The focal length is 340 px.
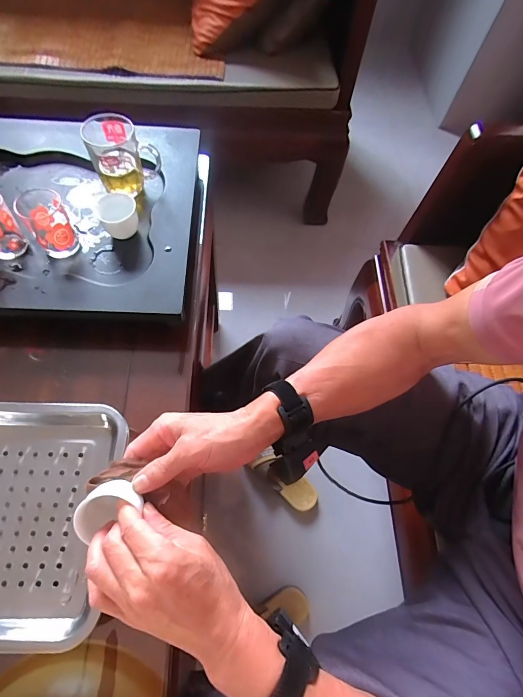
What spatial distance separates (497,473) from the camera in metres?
0.411

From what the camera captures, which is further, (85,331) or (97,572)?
(85,331)

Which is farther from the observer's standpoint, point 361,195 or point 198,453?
point 361,195

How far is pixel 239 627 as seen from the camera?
0.241m

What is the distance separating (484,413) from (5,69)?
4.354 ft

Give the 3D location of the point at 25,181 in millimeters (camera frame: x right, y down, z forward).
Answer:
(-361, -246, 546)

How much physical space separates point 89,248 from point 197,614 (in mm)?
468

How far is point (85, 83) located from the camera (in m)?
0.969

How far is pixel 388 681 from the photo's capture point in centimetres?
30.2

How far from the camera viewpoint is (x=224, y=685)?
0.232 m

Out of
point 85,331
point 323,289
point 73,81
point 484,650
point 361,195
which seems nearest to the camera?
point 484,650

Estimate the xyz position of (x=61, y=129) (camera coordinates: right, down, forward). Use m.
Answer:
(-0.329, -0.350, 0.601)

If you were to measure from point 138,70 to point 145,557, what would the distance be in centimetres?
120.9

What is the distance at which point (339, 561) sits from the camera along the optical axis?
31.95 inches

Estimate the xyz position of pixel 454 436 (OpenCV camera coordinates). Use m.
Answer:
(0.248, 0.119, 0.441)

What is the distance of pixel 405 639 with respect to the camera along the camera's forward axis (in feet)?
1.160

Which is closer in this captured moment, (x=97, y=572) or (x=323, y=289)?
(x=97, y=572)

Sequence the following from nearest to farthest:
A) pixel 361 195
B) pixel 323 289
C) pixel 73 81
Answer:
1. pixel 73 81
2. pixel 361 195
3. pixel 323 289

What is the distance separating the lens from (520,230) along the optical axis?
1.924 feet

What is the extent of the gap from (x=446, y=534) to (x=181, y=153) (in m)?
0.695

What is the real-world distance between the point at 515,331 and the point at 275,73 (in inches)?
39.71

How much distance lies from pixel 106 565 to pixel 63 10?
1.465 meters

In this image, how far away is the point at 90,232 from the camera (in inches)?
19.75
